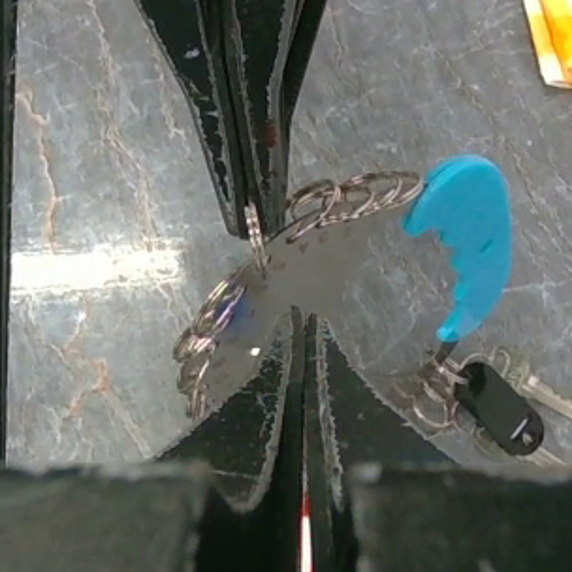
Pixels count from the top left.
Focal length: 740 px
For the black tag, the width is 2.1 cm.
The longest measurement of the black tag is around 4.7 cm.
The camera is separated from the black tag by 32.3 cm.
